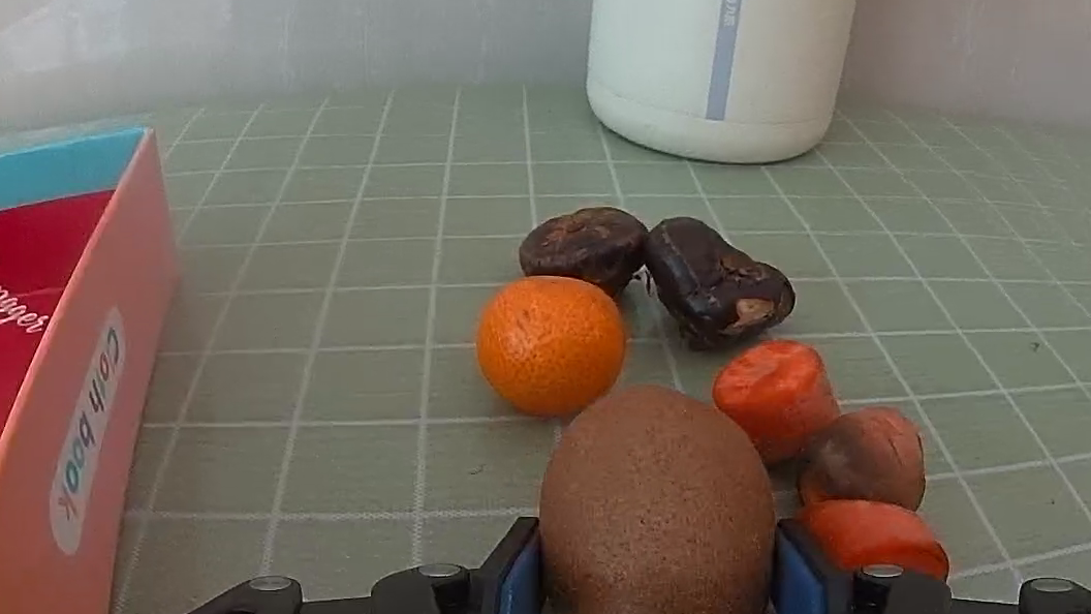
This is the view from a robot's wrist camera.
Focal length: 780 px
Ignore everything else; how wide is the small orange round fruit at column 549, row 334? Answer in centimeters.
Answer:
3.8 centimeters
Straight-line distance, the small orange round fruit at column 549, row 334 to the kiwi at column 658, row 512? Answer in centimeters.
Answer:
7.9 centimeters
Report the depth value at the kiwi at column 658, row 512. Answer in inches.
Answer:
4.7 inches
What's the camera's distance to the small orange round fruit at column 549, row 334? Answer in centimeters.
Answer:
18.9 centimeters
